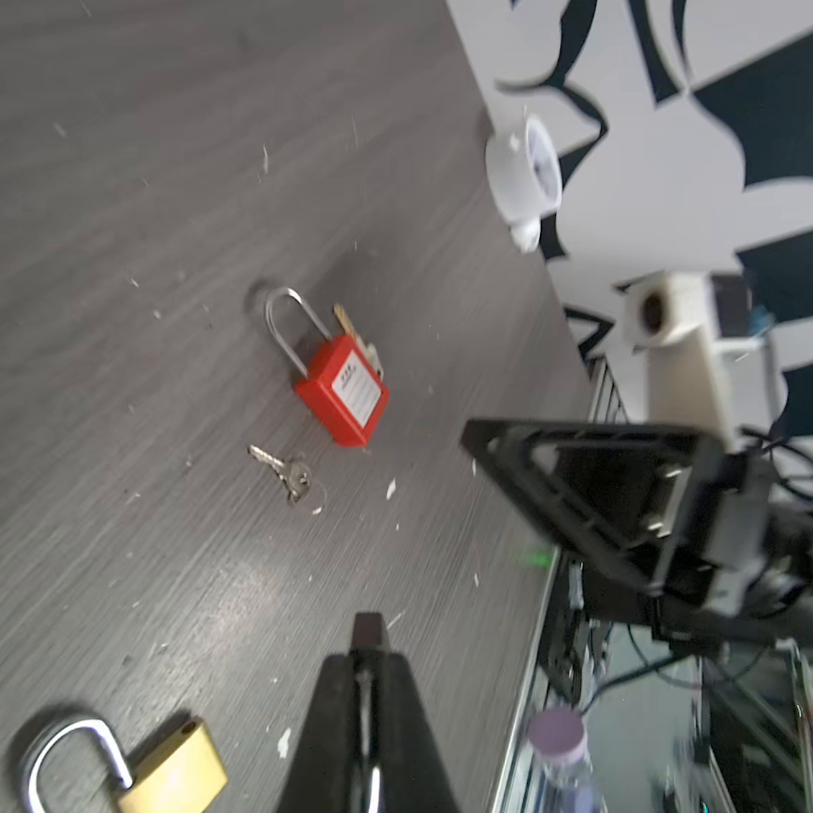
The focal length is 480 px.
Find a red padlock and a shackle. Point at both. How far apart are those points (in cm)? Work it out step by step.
Red padlock: pixel (341, 390), depth ≈ 25.2 cm
Shackle: pixel (78, 719), depth ≈ 16.3 cm
Difference in the image plane ≈ 13.8 cm
Depth difference = 25.2 − 16.3 = 8.9 cm
Straight-line distance = √(difference in the image plane² + depth difference²) = √(13.8² + 8.9²) = 16.4 cm
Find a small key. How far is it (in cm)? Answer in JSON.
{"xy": [294, 474], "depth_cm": 24.5}
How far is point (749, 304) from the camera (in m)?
0.227
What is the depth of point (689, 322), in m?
0.221
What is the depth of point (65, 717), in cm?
16.1
